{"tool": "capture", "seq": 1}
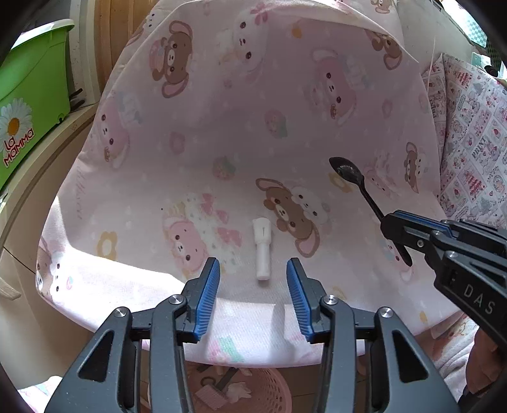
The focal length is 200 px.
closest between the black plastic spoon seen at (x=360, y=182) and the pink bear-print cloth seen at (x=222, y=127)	the black plastic spoon
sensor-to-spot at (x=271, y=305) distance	13.1 cm
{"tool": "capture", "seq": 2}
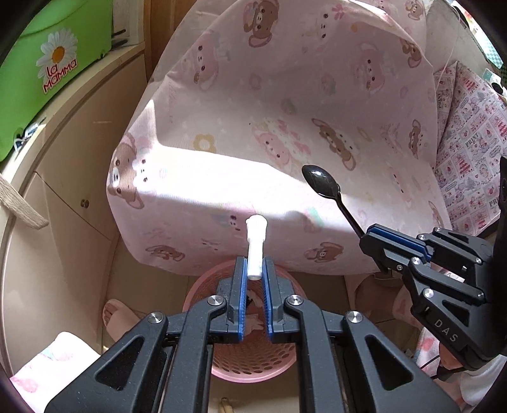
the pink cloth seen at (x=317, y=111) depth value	26.7 cm
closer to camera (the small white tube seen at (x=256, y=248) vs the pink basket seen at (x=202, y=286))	the small white tube
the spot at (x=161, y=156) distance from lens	17.9 cm
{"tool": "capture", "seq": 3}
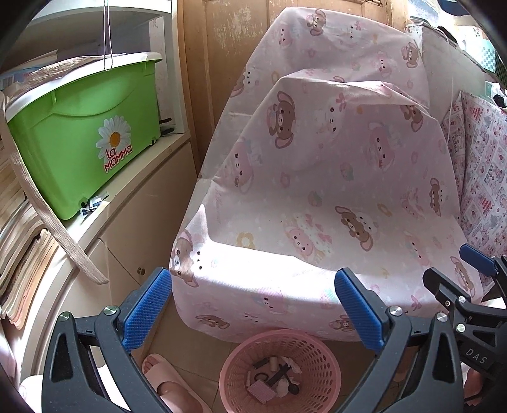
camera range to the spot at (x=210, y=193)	29.0 cm
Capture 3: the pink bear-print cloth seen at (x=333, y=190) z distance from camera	33.3 cm
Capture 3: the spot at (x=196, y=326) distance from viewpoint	36.6 cm
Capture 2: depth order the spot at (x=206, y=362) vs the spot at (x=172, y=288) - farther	the spot at (x=172, y=288)
